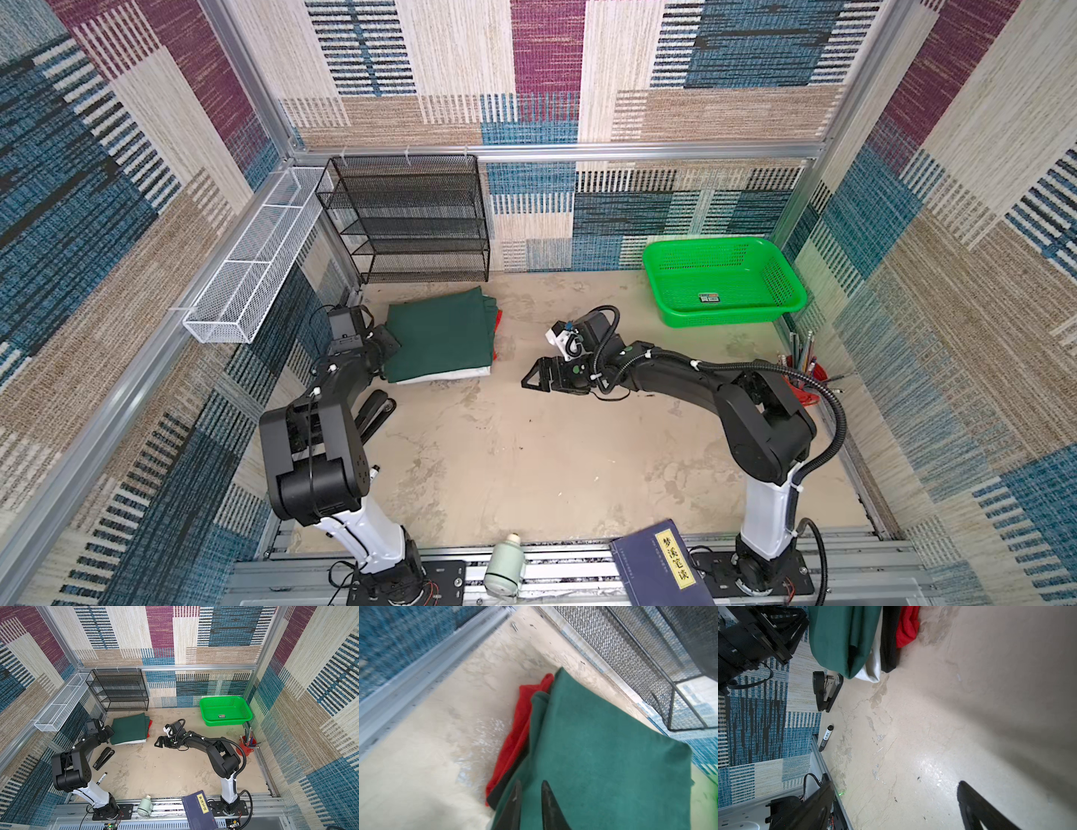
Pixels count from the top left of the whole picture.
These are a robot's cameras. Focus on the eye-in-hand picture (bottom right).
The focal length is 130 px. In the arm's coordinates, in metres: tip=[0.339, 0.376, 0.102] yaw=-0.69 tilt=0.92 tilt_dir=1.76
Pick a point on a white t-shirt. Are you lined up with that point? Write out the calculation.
White t-shirt: pixel (873, 664)
Where the gripper would land if lowered straight down: (942, 764)
Gap right in the picture ≈ -0.071 m
Gap up in the picture ≈ 0.123 m
Picture right, in the arm's axes = (cos(yaw), sin(yaw)) = (cos(-0.69), sin(-0.69)) = (0.771, -0.637)
Picture up, in the arm's axes = (-sin(yaw), cos(yaw)) = (0.637, 0.771)
Move = gap right × picture right + gap up × picture up = -0.071 × (0.771, -0.637) + 0.123 × (0.637, 0.771) = (0.024, 0.140) m
Goal = tip + move = (0.339, 0.376) + (0.024, 0.140) = (0.363, 0.516) m
Length of the move = √(0.024² + 0.140²) = 0.142 m
Lined up (within 0.02 m)? 0.142 ≥ 0.02, so no
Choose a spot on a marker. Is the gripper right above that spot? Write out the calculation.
Marker: pixel (825, 738)
Where the gripper would land if lowered straight down: (942, 764)
Gap right in the picture ≈ -0.396 m
Gap up in the picture ≈ 0.007 m
Picture right, in the arm's axes = (cos(yaw), sin(yaw)) = (cos(-0.69), sin(-0.69)) = (0.771, -0.637)
Picture up, in the arm's axes = (-sin(yaw), cos(yaw)) = (0.637, 0.771)
Move = gap right × picture right + gap up × picture up = -0.396 × (0.771, -0.637) + 0.007 × (0.637, 0.771) = (-0.301, 0.258) m
Goal = tip + move = (0.339, 0.376) + (-0.301, 0.258) = (0.038, 0.634) m
Length of the move = √((-0.301)² + 0.258²) = 0.396 m
Lined up (within 0.02 m)? 0.396 ≥ 0.02, so no
